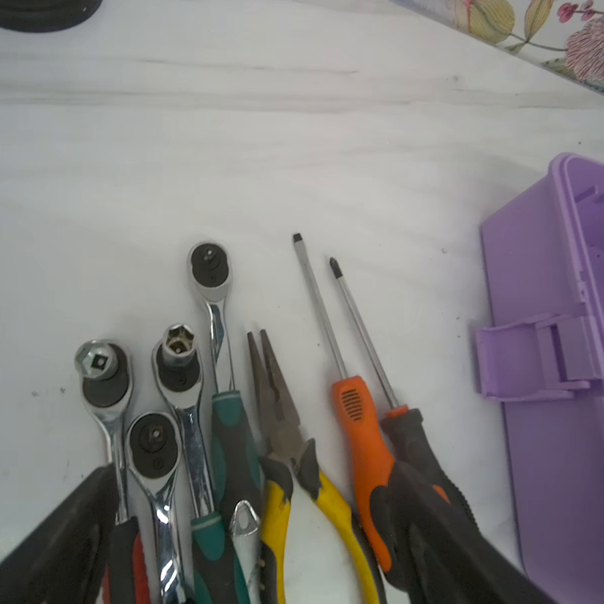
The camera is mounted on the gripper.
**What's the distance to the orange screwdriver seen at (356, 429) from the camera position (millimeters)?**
193 mm

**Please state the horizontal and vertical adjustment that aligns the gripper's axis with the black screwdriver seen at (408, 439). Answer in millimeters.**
Right by 91 mm, then down by 71 mm

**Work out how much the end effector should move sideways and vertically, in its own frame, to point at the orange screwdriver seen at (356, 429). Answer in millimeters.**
Right by 59 mm, then down by 63 mm

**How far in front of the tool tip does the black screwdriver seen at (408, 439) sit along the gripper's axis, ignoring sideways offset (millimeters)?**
78 mm

